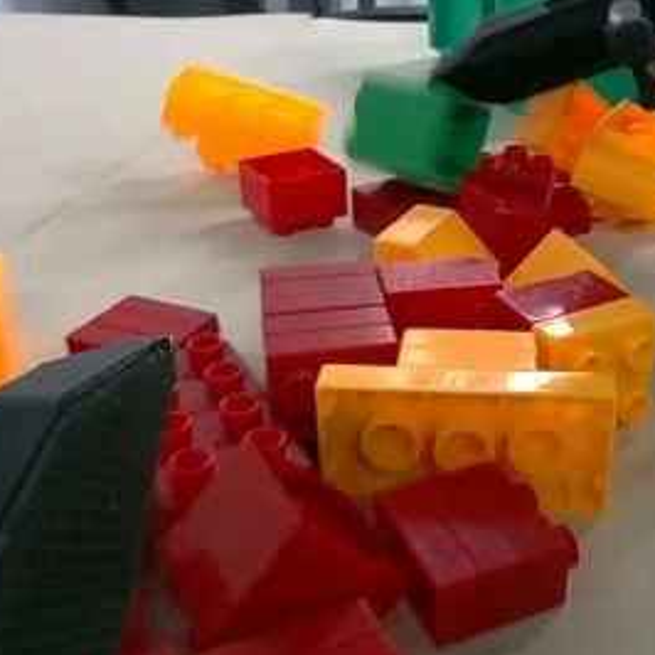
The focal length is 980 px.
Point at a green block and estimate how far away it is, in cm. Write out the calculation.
Pixel: (422, 134)
Opposite edges: (401, 175), (433, 87)
Size in the image = sqrt((433 - 401)^2 + (175 - 87)^2) = 94 px
Actual size ≈ 3.8 cm
Depth = focal length * actual size / size in the image = 980 * 3.8 / 94 = 39.6 cm
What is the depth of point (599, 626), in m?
0.208
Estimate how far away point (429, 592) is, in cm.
18.4
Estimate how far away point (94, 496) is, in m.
0.079
